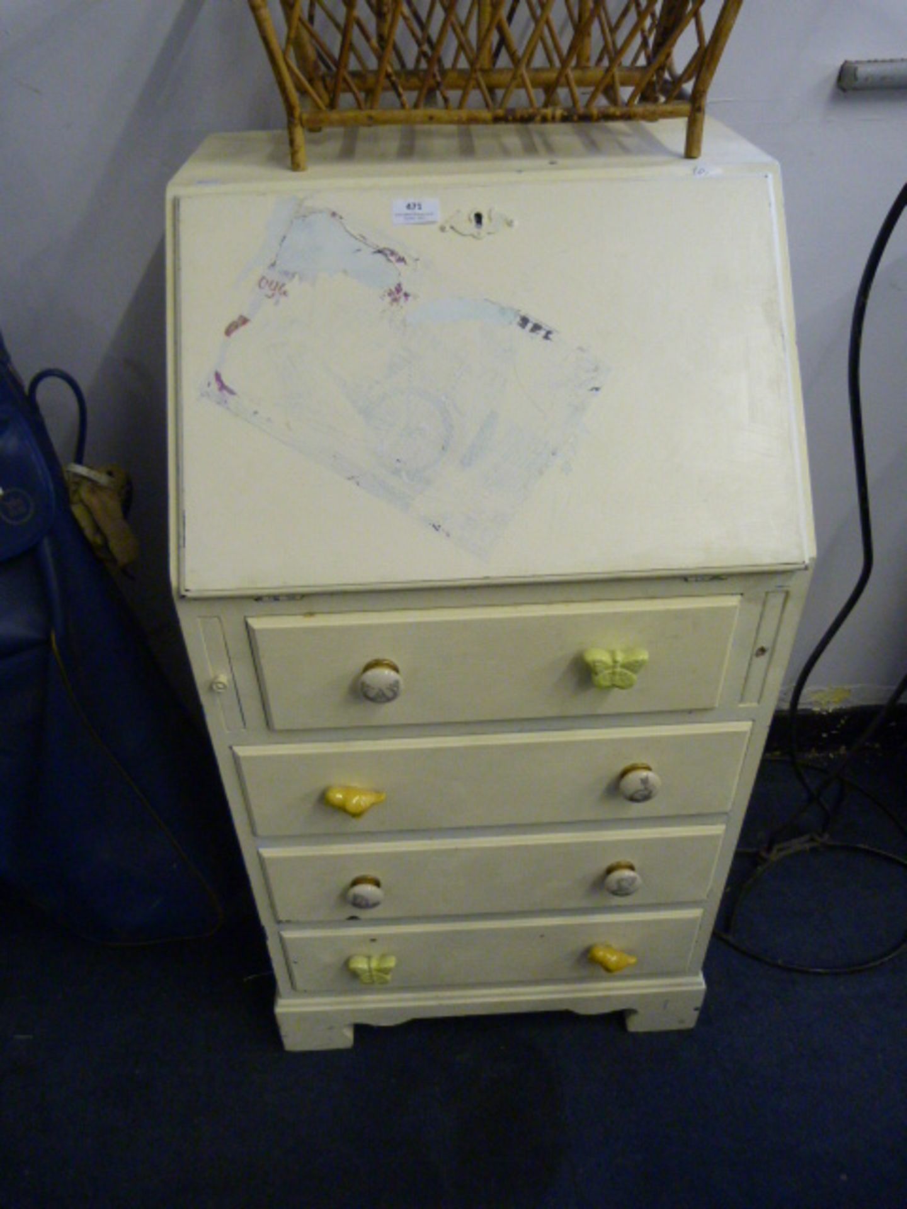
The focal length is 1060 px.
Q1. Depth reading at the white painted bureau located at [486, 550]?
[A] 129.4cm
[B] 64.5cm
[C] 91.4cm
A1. [C]

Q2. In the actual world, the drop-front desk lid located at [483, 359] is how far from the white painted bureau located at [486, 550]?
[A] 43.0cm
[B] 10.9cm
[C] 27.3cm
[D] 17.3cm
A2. [D]

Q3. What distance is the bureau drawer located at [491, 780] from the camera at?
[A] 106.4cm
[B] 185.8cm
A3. [A]

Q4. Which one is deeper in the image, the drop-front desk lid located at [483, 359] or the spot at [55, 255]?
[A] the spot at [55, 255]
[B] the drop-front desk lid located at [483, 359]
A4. [A]

